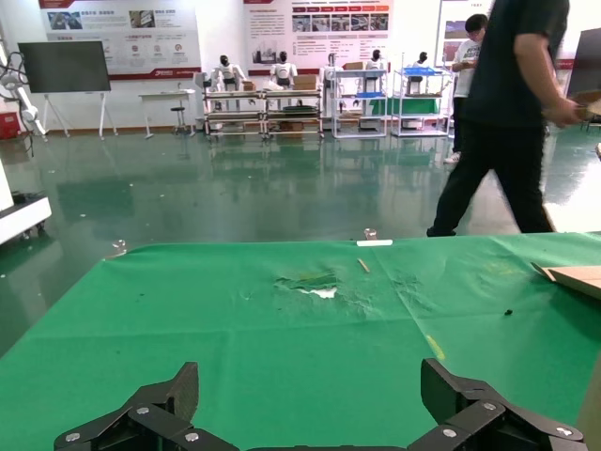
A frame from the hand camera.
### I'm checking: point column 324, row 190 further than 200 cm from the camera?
yep

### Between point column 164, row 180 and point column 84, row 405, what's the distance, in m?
That's roughly 3.486 m.

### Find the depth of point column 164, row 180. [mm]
3657 mm from the camera.

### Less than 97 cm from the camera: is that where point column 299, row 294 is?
yep

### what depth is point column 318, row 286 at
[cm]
Point column 318, row 286 sits about 62.8 cm away.

